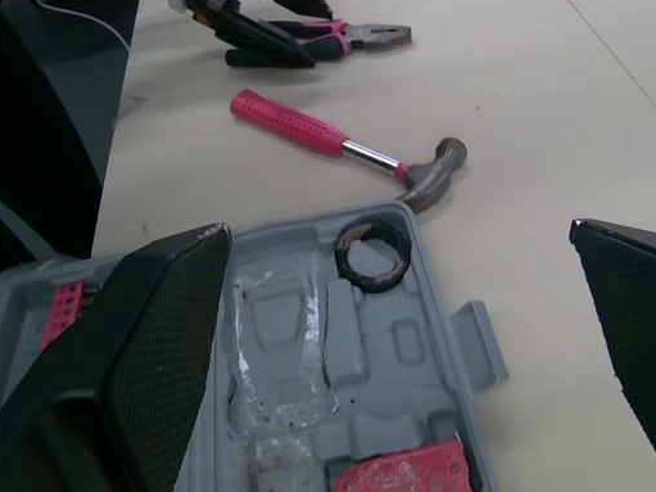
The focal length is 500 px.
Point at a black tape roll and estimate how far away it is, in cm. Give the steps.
Pixel: (363, 230)
Opposite edges: (334, 256), (410, 256)
Apparent size = 410 - 334 = 76 px
Real size: about 4.3 cm
Depth = focal length * real size / apparent size = 500 * 4.3 / 76 = 28.3 cm
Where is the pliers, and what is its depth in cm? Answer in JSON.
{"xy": [331, 40], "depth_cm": 41.5}
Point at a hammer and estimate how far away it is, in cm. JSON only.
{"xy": [425, 181], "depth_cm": 31.7}
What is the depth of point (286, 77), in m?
0.418
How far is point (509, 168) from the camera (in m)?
0.334
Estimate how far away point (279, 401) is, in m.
0.249
